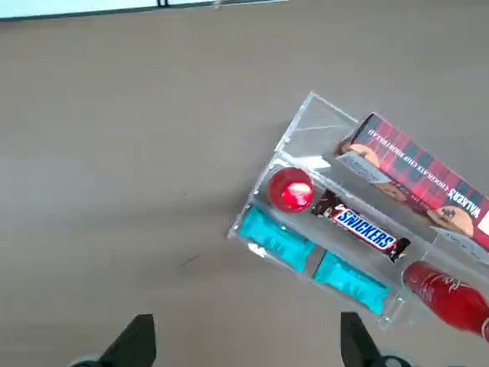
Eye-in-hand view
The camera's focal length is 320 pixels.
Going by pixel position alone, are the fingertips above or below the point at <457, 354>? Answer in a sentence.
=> In the photo, the fingertips are above the point at <457, 354>.
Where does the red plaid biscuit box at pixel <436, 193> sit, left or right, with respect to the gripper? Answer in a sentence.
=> The side of the gripper that the red plaid biscuit box at pixel <436, 193> is on is the right.
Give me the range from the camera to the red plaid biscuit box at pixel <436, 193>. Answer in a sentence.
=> The estimated depth of the red plaid biscuit box at pixel <436, 193> from the camera is 30.6cm.
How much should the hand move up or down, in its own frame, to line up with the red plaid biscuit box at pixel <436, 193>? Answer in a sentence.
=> In the gripper's frame, the red plaid biscuit box at pixel <436, 193> sits relative to its pointing line, up or down, at 4.5cm up.
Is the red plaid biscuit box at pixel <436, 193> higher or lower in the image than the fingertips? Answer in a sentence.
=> The red plaid biscuit box at pixel <436, 193> is higher in the image.
